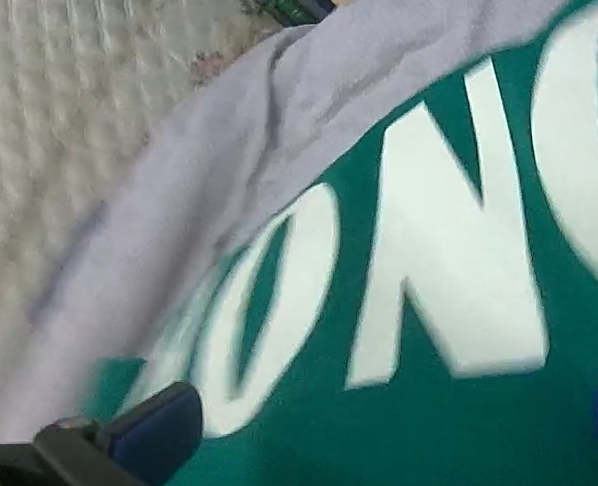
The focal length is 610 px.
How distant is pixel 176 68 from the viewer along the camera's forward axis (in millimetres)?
995

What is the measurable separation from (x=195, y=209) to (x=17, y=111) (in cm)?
47.7

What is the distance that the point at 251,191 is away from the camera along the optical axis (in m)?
0.578

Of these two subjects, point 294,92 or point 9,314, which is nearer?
point 294,92

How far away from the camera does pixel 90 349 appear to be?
0.535 m

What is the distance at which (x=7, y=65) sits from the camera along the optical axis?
85.3cm

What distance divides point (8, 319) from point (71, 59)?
0.414m

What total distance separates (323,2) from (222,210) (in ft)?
2.448

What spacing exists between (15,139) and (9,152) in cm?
2.1

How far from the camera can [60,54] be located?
0.894 meters

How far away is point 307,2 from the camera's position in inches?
45.82

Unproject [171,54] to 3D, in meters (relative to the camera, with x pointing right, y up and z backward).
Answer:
(-0.224, 0.319, -0.993)

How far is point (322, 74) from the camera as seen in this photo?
540 mm

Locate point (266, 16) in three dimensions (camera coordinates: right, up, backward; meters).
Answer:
(-0.072, 0.434, -1.116)

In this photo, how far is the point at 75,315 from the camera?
21.80 inches

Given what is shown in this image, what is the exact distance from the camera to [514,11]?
37.7 centimetres

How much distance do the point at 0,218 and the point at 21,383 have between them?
38.6cm

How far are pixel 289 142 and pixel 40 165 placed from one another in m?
0.507

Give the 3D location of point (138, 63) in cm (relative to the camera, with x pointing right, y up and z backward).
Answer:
(-27.3, 29.4, -96.0)
